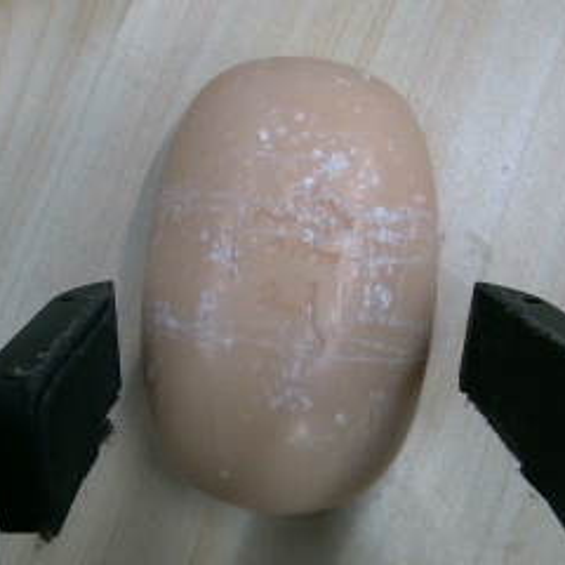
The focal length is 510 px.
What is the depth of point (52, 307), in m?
0.084
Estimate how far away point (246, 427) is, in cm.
9.1
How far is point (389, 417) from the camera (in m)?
0.095
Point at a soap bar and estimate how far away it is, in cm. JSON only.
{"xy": [290, 290], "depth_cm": 9.1}
